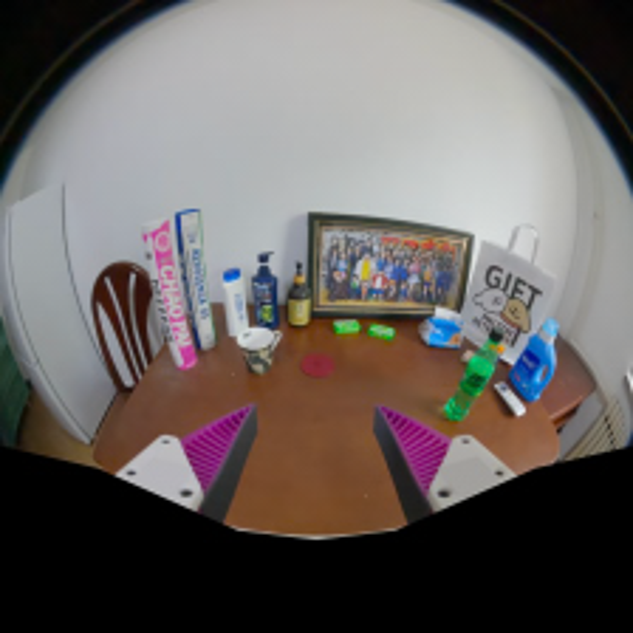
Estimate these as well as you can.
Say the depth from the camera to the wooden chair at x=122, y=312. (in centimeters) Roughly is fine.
Approximately 75 centimeters.
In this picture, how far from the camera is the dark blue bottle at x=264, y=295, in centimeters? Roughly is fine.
Roughly 73 centimeters from the viewpoint.
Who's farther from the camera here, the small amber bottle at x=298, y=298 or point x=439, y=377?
I think the small amber bottle at x=298, y=298.
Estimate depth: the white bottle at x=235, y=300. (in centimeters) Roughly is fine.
It's roughly 70 centimeters from the lens.
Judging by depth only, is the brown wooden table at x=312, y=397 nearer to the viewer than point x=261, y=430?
No.
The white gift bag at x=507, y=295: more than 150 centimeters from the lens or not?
No.
